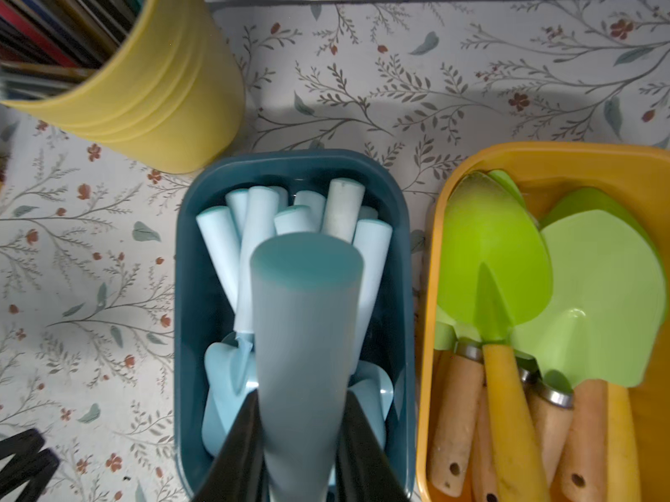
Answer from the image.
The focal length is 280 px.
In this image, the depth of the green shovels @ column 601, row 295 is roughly 20 cm.
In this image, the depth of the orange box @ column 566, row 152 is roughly 20 cm.
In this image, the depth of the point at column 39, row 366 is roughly 26 cm.
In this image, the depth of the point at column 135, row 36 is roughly 11 cm.
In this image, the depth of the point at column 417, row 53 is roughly 26 cm.
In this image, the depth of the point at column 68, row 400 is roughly 26 cm.
